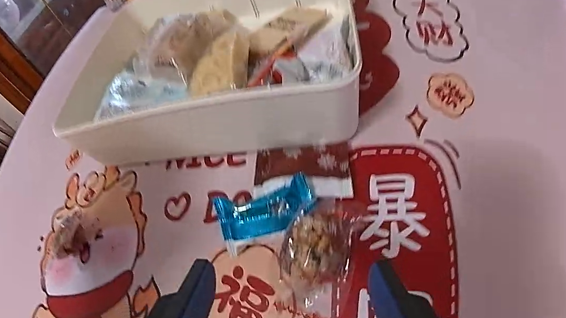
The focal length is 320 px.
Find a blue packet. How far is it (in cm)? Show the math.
Position in the image: (268, 214)
Opposite edges: (220, 227), (316, 198)
Size in pixels = √((316 - 220)² + (227 - 198)²) = 100 px
Physical size ≈ 7.8 cm
Depth = focal length · physical size / size in pixels = 320 · 7.8 / 100 = 25.0 cm
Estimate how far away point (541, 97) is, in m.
0.26
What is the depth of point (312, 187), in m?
0.26
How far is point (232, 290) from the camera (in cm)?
24.4
